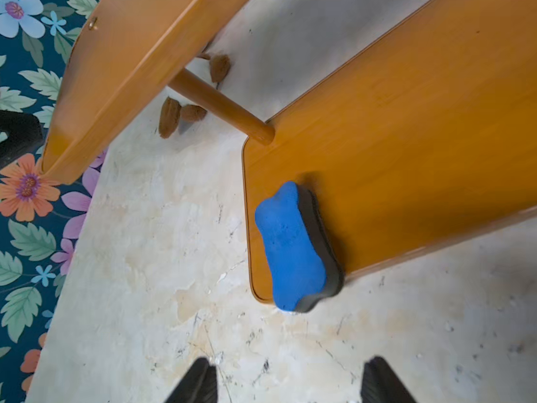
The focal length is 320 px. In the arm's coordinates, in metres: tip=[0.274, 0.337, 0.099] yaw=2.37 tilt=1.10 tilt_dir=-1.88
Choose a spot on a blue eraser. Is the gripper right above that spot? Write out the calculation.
Blue eraser: at (307, 274)
Where the gripper would land: (402, 371)
Offset right in the image ≈ -0.031 m
Offset up in the image ≈ 0.041 m
Image right, in the arm's axes = (cos(yaw), sin(yaw)) = (cos(2.37), sin(2.37)) = (-0.717, 0.697)
Image up, in the arm's axes = (-sin(yaw), cos(yaw)) = (-0.697, -0.717)
Move = offset right × image right + offset up × image up = -0.031 × (-0.717, 0.697) + 0.041 × (-0.697, -0.717) = (-0.006, -0.051) m
New position = tip + move = (0.274, 0.337) + (-0.006, -0.051) = (0.268, 0.286) m
Length of the move = √((-0.006)² + (-0.051)²) = 0.051 m
Lined up (within 0.02 m)? 0.051 ≥ 0.02, so no
